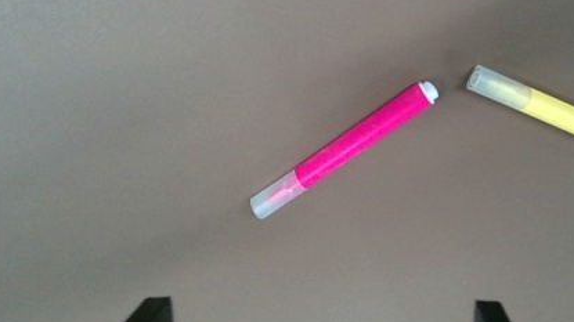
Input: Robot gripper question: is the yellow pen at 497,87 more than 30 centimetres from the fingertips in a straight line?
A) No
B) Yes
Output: A
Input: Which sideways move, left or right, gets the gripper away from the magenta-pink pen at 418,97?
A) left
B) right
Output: A
